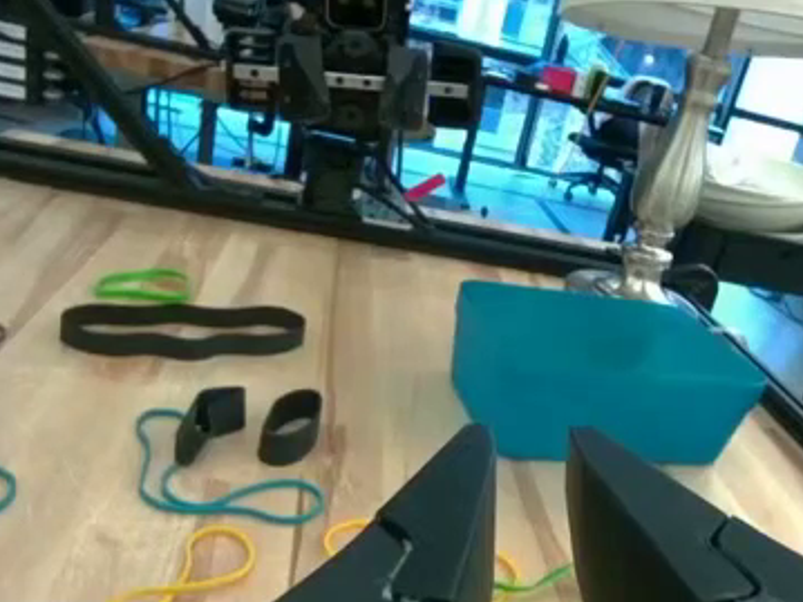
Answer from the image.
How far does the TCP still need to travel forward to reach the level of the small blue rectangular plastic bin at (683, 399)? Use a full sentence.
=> To be level with the small blue rectangular plastic bin at (683, 399), the gripper must still advance 30.5 centimeters.
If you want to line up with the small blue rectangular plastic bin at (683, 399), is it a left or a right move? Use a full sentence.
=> With respect to the fingers, the small blue rectangular plastic bin at (683, 399) is located on the right.
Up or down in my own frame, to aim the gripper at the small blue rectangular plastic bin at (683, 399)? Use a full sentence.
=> To aim directly at the small blue rectangular plastic bin at (683, 399), the end effector must shift, in its own frame, down.
